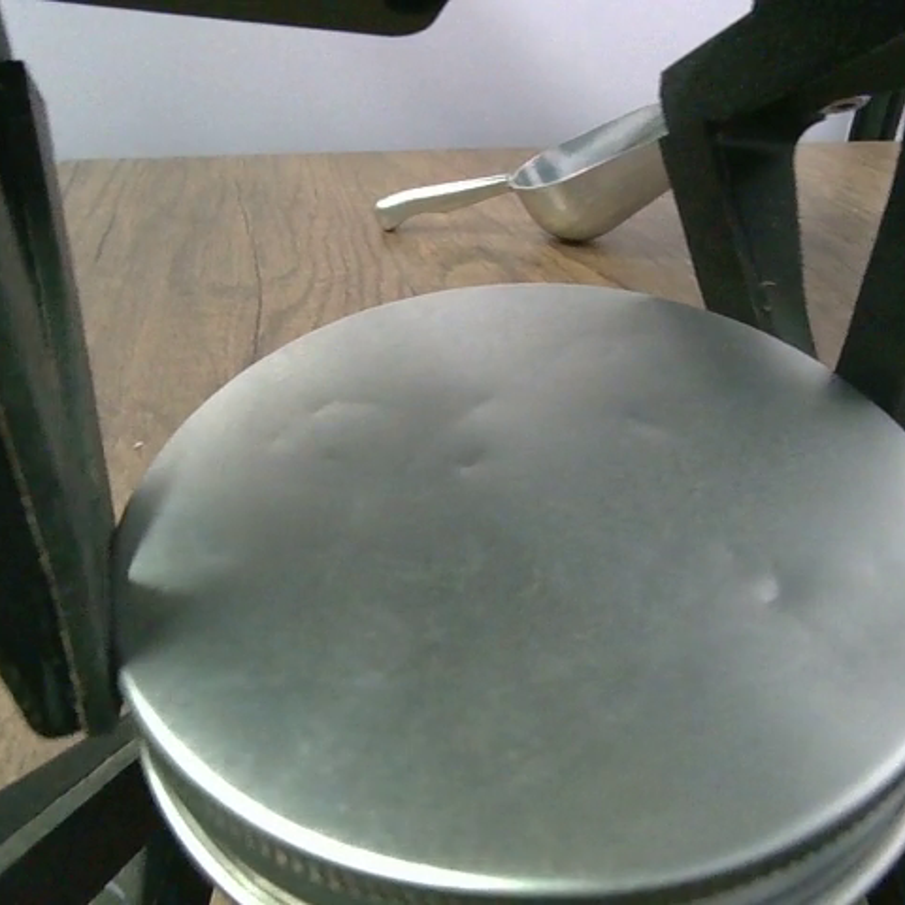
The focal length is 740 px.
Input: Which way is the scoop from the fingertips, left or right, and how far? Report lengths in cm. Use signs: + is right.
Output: +2.3
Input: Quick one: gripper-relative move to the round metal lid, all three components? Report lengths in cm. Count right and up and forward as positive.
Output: [-0.1, +3.4, -1.9]
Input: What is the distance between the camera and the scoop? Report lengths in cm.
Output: 31.9
